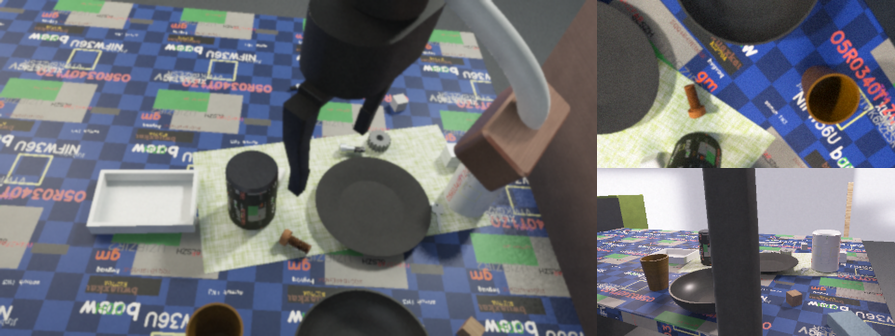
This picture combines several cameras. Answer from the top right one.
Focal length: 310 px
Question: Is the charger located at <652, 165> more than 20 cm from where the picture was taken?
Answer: Yes.

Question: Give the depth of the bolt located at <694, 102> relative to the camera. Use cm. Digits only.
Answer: 42.7

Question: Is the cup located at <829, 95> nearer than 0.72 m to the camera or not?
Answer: Yes.

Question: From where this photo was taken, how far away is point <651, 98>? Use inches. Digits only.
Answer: 16.7

